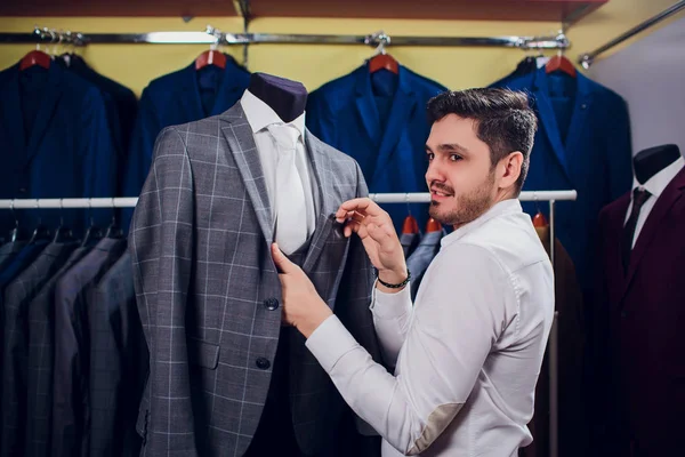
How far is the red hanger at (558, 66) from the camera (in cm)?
226.2
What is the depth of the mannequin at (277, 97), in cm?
123.6
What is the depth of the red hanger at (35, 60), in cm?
210.0
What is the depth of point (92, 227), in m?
1.779
